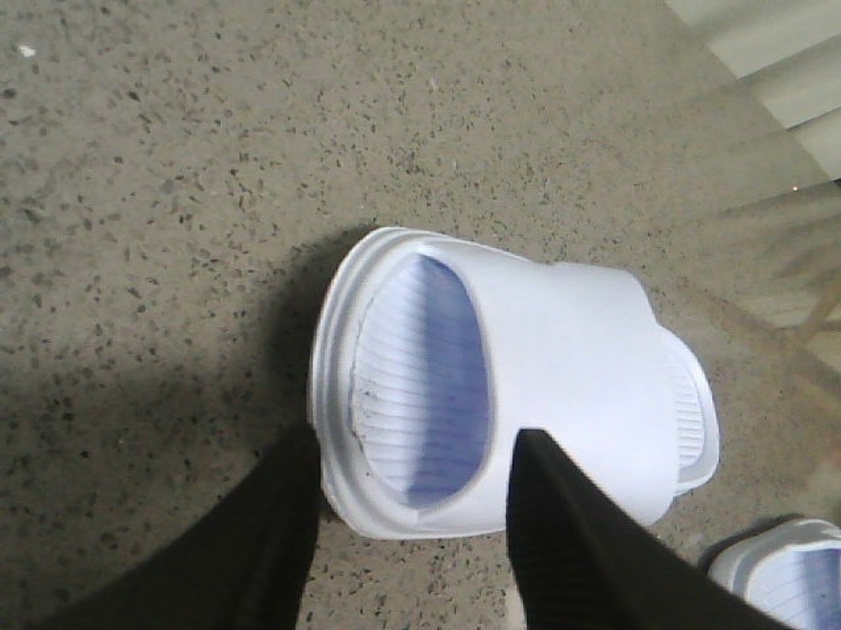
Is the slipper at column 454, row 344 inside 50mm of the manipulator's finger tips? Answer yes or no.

No

